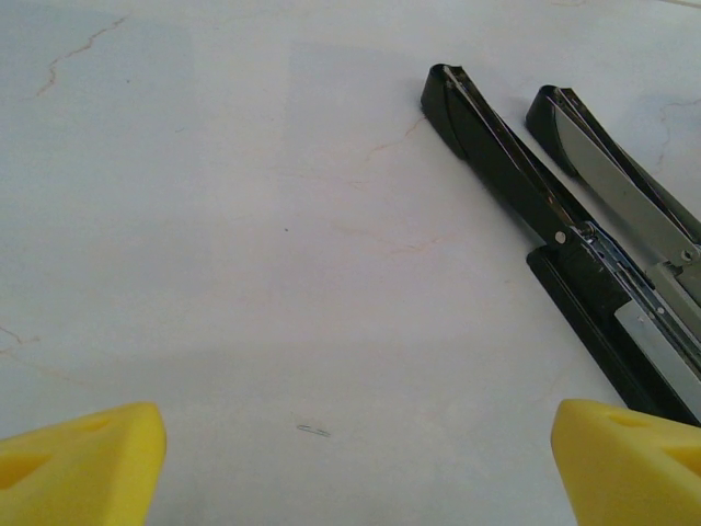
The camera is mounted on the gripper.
Measure how far the single loose staple near (312, 430) sits above or below the gripper's centerline in the wrist view. Answer: Down: 2.1 in
What is the Euclidean distance from the gripper fingertips to the stapler near (498, 153)? Answer: Roughly 7.8 in
Looking at this photo, what's the depth of the single loose staple near (312, 430)? Answer: Roughly 6.3 in
Side of the single loose staple near (312, 430) with respect to the end effector: left or right? Answer: Left
